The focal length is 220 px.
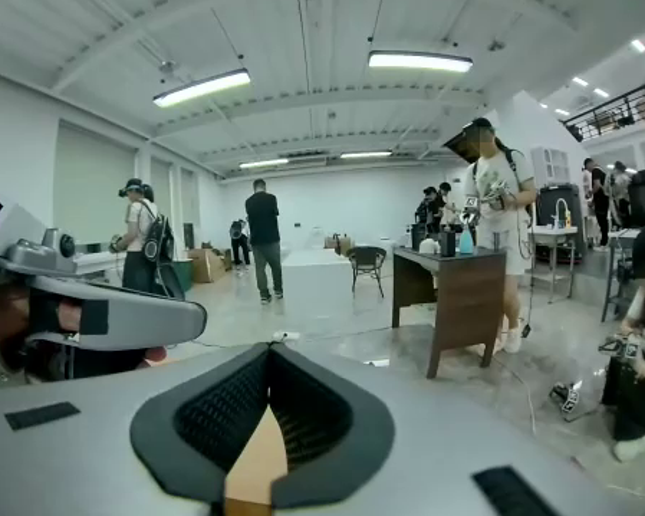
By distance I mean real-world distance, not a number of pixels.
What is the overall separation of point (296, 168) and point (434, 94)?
10.075 ft

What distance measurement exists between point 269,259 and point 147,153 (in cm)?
281.0

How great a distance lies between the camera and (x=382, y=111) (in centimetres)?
334.2

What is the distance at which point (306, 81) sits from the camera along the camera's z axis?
2300 millimetres

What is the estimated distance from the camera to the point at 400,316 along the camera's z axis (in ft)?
6.812

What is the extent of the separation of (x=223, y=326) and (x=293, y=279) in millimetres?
885

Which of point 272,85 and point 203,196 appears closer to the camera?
point 272,85

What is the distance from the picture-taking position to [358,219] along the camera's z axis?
5137 millimetres

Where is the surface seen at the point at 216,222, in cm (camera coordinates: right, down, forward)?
(-245.5, -81.6, 454.9)

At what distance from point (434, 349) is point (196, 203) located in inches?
194.07

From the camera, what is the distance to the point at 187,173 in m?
3.894

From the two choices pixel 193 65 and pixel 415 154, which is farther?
pixel 415 154

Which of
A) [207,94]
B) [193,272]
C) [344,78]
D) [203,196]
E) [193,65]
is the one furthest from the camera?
[203,196]

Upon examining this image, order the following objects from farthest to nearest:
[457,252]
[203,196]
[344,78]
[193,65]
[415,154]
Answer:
[415,154] > [203,196] > [344,78] > [193,65] > [457,252]

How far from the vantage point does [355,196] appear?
5.019 metres

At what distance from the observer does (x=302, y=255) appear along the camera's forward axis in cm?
302.1

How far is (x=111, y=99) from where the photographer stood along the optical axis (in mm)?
1439

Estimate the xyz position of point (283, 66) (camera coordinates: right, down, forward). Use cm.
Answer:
(-34.5, -222.5, 193.6)

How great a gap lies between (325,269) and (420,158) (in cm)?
430.4

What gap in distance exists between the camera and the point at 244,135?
11.773ft

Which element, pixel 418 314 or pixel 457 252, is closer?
pixel 457 252

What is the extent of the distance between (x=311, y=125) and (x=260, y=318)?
3.486 m

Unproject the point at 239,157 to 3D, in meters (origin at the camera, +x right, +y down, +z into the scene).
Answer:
(-1.749, -2.186, 4.104)
